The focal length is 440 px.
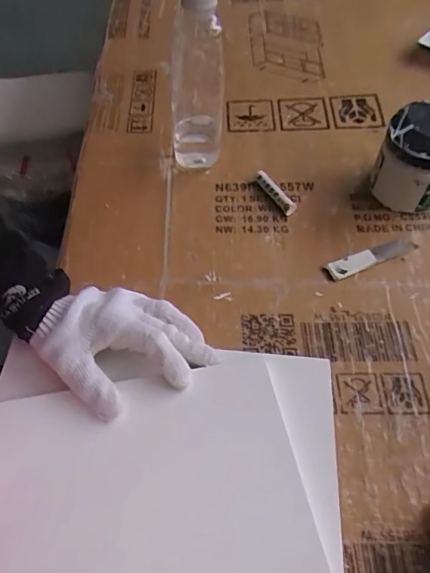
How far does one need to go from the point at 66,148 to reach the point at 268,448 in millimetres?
758

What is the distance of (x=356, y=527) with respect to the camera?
32.7 cm

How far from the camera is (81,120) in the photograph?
88.3 centimetres

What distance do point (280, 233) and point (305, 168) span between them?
0.092 m

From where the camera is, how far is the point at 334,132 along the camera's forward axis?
55.4 cm

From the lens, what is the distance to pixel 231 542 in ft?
1.119

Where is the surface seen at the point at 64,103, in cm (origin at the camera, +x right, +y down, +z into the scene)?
(-30.3, -36.3, 90.6)

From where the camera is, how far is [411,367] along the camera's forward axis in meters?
0.404

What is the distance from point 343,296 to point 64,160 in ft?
2.192

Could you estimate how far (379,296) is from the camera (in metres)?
0.442

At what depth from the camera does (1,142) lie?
0.911 meters

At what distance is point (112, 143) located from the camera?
0.552 metres

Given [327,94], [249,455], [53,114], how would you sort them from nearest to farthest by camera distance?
[249,455] → [327,94] → [53,114]

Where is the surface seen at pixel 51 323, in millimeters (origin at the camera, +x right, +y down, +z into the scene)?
(-135, 31, 357)

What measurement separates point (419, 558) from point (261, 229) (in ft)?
1.068

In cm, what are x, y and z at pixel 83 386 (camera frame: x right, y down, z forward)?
(-10.4, 7.9, 33.9)

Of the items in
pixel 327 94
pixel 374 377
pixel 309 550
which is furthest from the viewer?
pixel 327 94

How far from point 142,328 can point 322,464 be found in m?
0.180

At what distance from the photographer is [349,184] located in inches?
20.17

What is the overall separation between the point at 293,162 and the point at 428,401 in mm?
292

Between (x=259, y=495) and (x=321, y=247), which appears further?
(x=321, y=247)

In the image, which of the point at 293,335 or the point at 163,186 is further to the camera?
the point at 163,186
